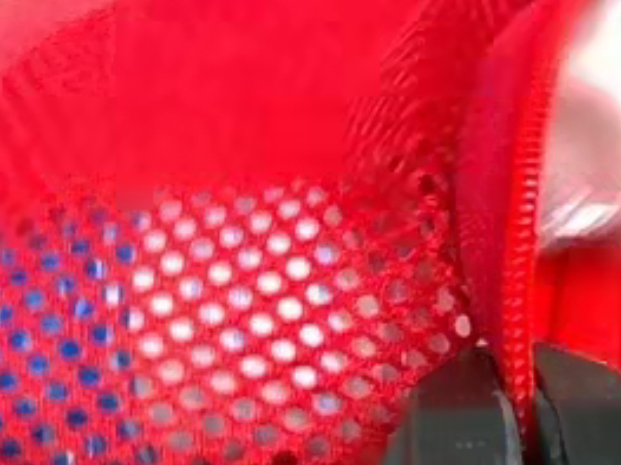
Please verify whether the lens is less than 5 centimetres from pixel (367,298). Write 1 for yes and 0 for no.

0

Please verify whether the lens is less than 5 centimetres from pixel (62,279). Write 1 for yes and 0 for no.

0

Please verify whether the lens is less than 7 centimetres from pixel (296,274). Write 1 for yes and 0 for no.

0

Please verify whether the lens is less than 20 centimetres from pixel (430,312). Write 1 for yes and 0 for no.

1

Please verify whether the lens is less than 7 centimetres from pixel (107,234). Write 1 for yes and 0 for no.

0

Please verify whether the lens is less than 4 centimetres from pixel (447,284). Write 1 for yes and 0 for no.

0

